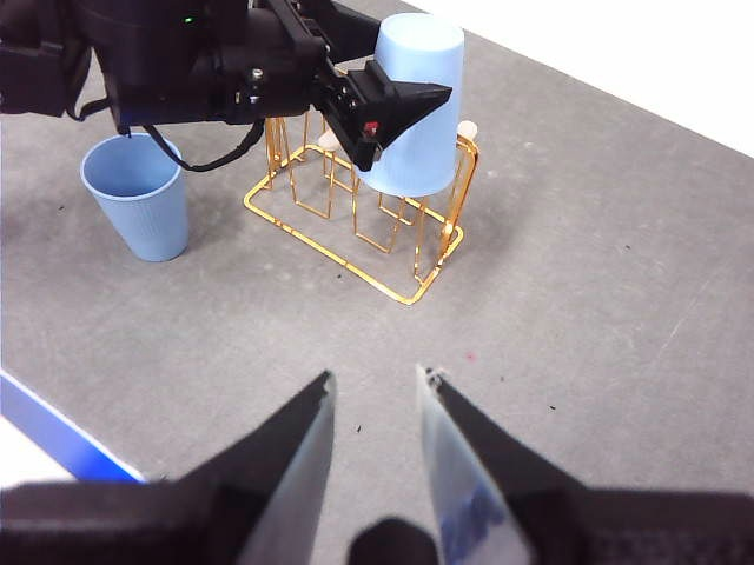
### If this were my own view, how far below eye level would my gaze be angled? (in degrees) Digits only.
56

